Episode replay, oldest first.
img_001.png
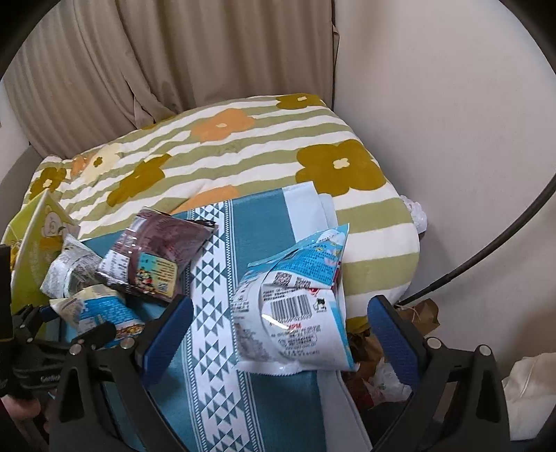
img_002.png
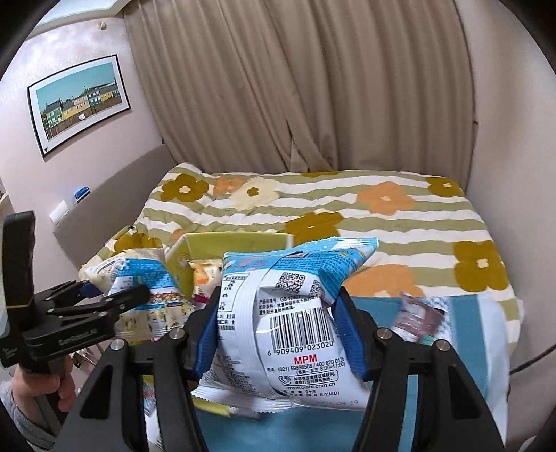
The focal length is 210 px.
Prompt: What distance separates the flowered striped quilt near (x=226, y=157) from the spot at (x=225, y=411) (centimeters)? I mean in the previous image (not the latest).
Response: Straight line: 64.9 centimeters.

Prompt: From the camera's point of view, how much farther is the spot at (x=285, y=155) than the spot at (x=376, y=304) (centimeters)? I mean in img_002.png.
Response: Around 89.2 centimeters deeper.

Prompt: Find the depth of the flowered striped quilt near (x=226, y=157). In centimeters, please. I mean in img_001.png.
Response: Approximately 62.9 centimeters.

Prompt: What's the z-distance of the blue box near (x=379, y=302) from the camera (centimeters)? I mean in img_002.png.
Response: About 33.3 centimeters.

